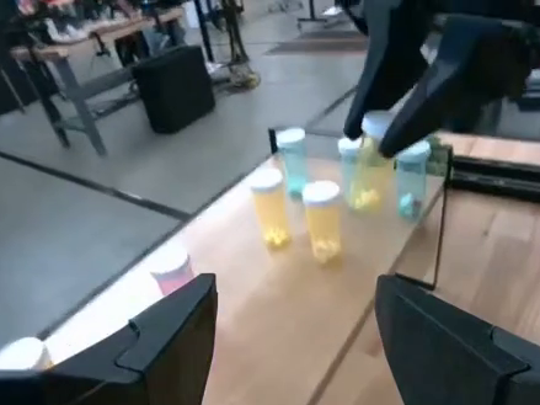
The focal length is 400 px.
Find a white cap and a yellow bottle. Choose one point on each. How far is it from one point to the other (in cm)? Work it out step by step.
White cap: at (321, 191), depth ≈ 28.4 cm
Yellow bottle: at (267, 184), depth ≈ 30.5 cm
Offset in the image plane ≈ 3.9 cm
Depth offset = 30.5 − 28.4 = 2.1 cm
Distance = √(offset in the image plane² + depth offset²) = √(3.9² + 2.1²) = 4.4 cm
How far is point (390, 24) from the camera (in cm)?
23.3
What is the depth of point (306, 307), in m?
0.276
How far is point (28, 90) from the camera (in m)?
4.172
